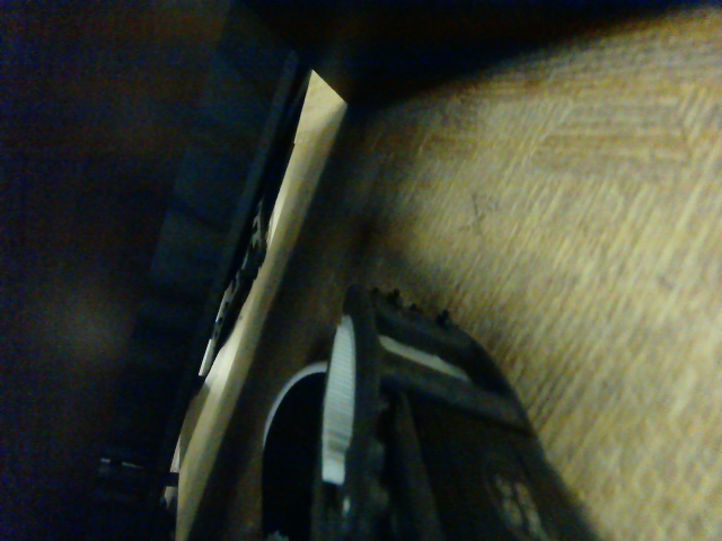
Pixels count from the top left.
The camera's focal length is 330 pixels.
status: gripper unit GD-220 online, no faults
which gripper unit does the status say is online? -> The status says gripper unit GD-220 is online.
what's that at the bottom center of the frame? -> It's part of the black gripper, with light grey strips on it.
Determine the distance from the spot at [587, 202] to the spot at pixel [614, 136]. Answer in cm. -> 1.4 cm
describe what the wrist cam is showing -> A dark, blurry view of a black gripper with light grey strips over a tan, wood-look surface, with a large dark object along the left side and a pale strip beside it.
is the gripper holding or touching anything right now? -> It doesn't look like it's holding anything, though the view is too dark and blurry to rule out contact.
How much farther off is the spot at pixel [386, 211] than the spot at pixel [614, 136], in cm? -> 7.0 cm
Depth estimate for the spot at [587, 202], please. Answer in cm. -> 6.5 cm
